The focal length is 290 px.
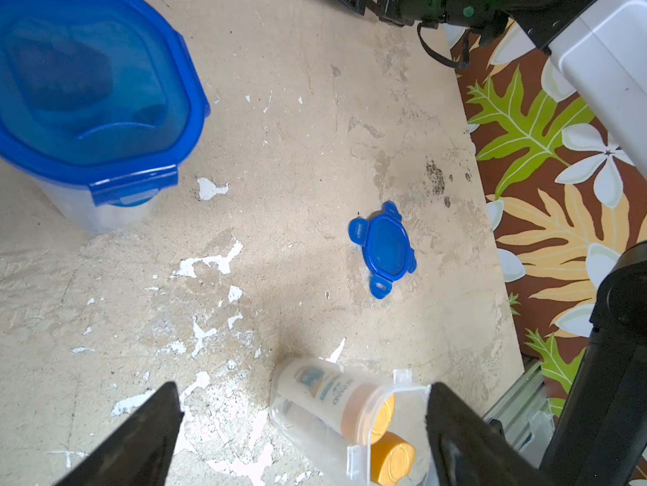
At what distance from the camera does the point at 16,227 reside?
187 mm

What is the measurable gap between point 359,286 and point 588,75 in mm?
276

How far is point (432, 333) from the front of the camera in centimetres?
44.3

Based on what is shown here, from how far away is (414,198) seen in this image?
1.524ft

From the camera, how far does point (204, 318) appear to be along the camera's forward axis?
0.255 m

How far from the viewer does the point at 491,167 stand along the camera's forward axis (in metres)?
0.645

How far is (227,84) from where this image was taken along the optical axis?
298 millimetres

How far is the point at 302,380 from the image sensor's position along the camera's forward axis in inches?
10.10

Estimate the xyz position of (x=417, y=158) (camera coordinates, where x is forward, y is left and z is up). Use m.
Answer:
(0.484, -0.152, 0.130)

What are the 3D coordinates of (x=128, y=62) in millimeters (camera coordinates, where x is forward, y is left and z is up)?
(115, 83, 72)

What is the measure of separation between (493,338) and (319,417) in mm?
445

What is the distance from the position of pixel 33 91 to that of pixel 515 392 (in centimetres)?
71.4

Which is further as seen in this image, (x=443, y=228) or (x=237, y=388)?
(x=443, y=228)

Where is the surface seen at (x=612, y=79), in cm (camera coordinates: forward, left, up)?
(24.2, -22.6, 12.1)

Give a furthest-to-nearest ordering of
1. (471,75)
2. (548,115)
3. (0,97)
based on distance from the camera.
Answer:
(471,75), (548,115), (0,97)

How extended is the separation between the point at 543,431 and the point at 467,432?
2.309 feet

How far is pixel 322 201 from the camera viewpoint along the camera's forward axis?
0.352 m

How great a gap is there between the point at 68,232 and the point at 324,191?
25.1 cm

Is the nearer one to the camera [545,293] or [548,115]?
[548,115]

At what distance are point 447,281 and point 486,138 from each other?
0.348 metres

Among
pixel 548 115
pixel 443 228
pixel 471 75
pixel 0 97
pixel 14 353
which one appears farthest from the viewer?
pixel 471 75

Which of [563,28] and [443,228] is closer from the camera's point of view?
[563,28]

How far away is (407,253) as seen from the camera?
1.374 feet
